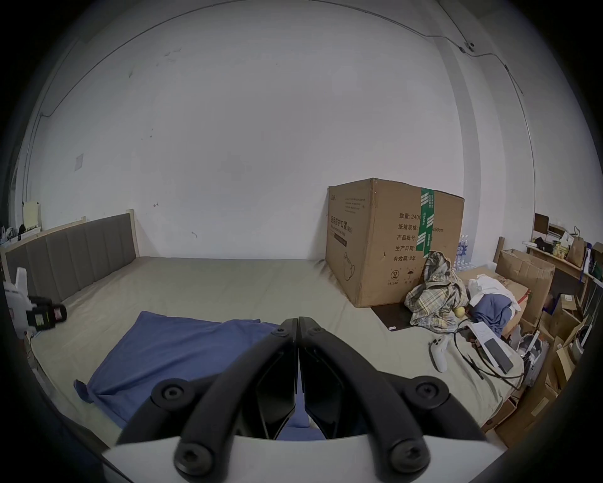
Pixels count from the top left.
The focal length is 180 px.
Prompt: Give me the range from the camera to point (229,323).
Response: Depth: 524 mm.

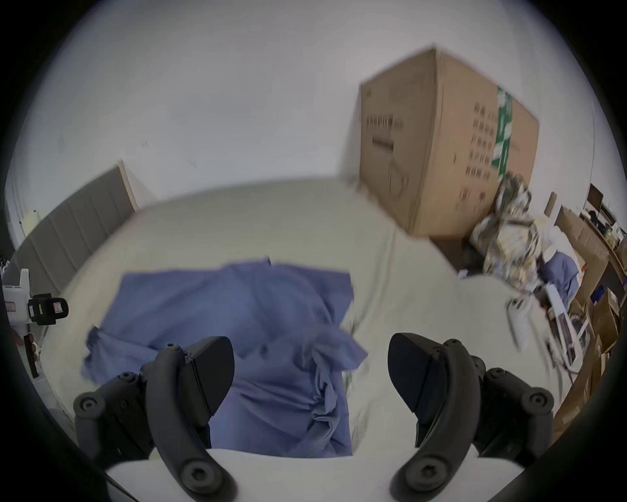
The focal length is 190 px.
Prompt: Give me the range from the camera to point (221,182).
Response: Depth: 929 mm.

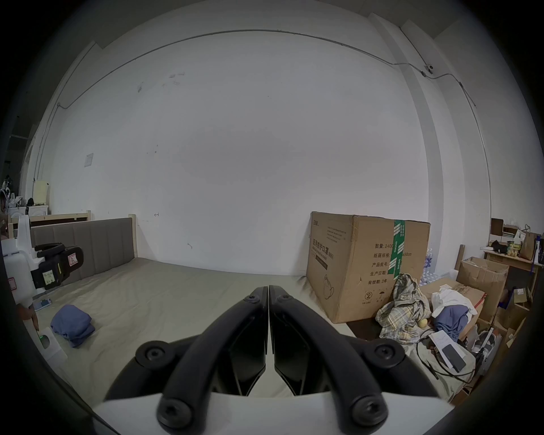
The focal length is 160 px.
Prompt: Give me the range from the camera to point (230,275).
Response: Depth: 1089 mm.

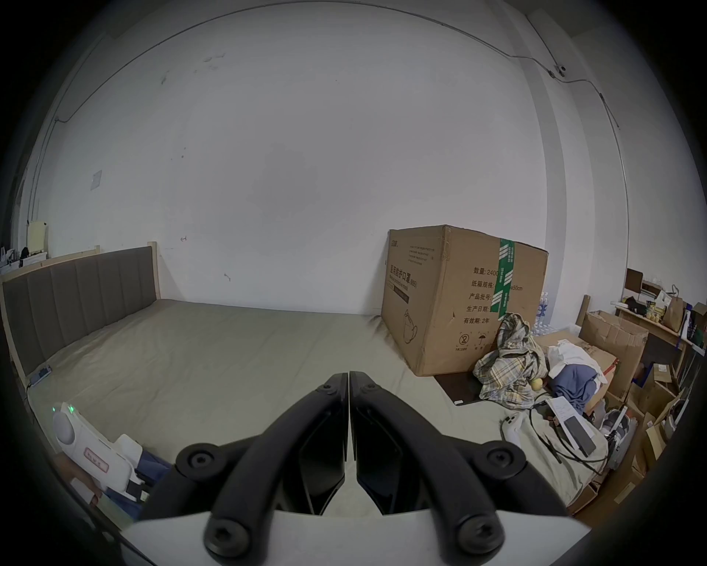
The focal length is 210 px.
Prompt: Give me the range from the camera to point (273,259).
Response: Depth: 1104 mm.

